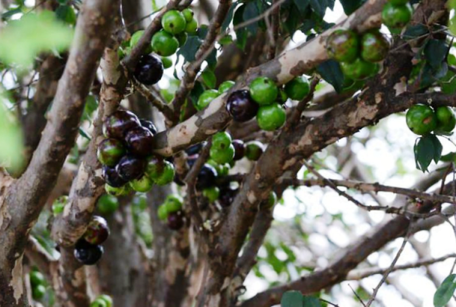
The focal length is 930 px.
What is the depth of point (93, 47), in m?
0.526
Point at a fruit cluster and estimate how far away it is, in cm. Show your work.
Position in the image: (131, 155)
Opposite edges: (114, 112), (144, 191)
Size in pixels = √((144 - 114)² + (191 - 112)²) = 85 px
Physical size ≈ 5.6 cm
Depth = focal length × physical size / size in pixels = 930 × 5.6 / 85 = 61.3 cm
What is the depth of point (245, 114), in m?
0.596
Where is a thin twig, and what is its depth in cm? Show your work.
Position in the image: (193, 192)
Opposite edges: (208, 246), (211, 138)
Size in pixels = √((211 - 208)² + (246 - 138)²) = 108 px
Physical size ≈ 8.8 cm
Depth = focal length × physical size / size in pixels = 930 × 8.8 / 108 = 75.8 cm
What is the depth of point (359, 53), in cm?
54.3
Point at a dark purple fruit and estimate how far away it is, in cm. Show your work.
Position in the image: (119, 124)
Opposite edges: (103, 132), (136, 116)
Size in pixels = √((136 - 103)² + (132 - 116)²) = 37 px
Physical size ≈ 2.4 cm
Depth = focal length × physical size / size in pixels = 930 × 2.4 / 37 = 60.3 cm
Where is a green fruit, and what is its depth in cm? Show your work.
Position in the image: (359, 69)
Opposite edges: (342, 69), (378, 69)
Size in pixels = 378 - 342 = 36 px
Physical size ≈ 2.1 cm
Depth = focal length × physical size / size in pixels = 930 × 2.1 / 36 = 54.2 cm
